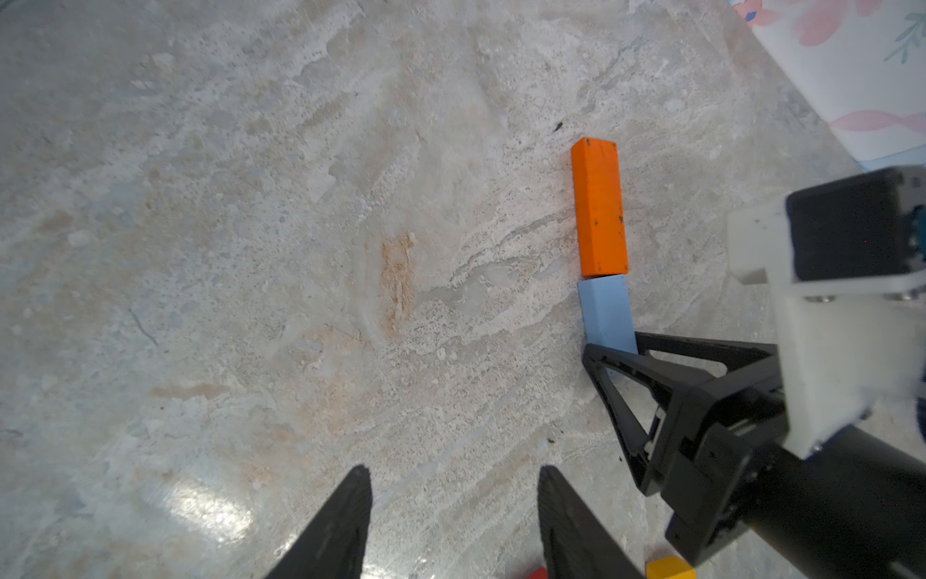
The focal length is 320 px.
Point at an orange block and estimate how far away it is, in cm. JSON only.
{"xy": [596, 172], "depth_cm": 22.1}
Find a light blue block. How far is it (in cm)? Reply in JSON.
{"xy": [603, 292], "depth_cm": 21.3}
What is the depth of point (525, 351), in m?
0.206
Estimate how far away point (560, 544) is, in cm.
7.6
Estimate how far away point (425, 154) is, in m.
0.197
